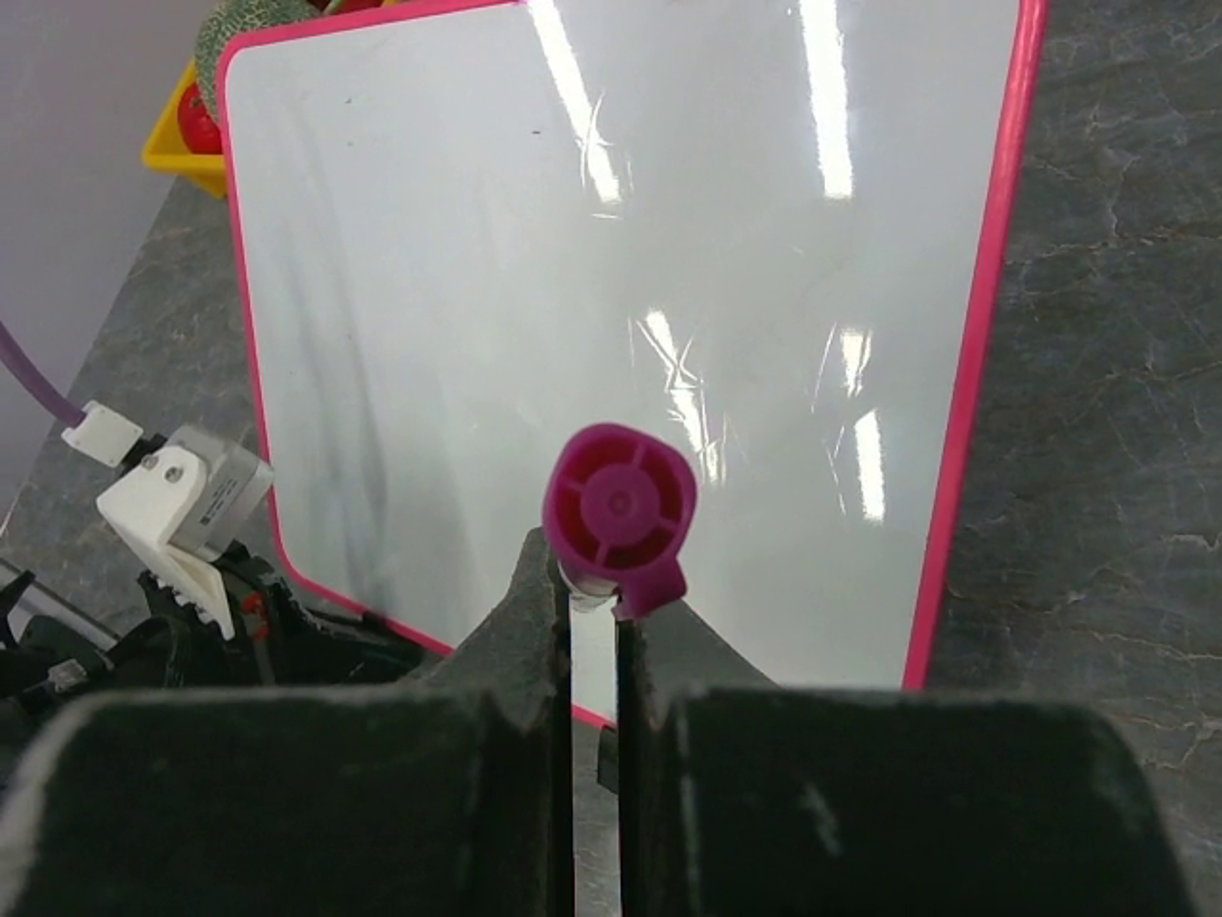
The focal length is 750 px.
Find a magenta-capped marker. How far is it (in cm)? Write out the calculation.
Pixel: (613, 514)
Opposite edges: (543, 512), (689, 529)
Size in the image = √((689 - 543)² + (529 - 512)²) = 147 px
Real size ≈ 1.7 cm
Distance from the camera = focal length · real size / size in the image = 750 · 1.7 / 147 = 8.7 cm
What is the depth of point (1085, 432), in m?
0.291
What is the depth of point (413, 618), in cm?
36.5
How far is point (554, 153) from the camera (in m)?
0.260
